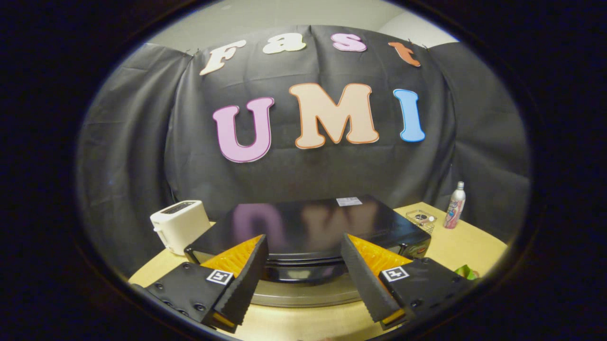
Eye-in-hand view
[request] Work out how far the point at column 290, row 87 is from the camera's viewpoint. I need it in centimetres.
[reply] About 54.6 centimetres from the camera.
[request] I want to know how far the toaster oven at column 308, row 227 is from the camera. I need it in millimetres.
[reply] That's 217 millimetres.
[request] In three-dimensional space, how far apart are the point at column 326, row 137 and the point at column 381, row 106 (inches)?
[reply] Straight line: 12.2 inches.
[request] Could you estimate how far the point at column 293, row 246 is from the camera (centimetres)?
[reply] Approximately 17.1 centimetres.
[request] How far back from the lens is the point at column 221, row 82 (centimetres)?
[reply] 54.1 centimetres.
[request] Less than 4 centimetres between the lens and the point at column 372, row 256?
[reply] No
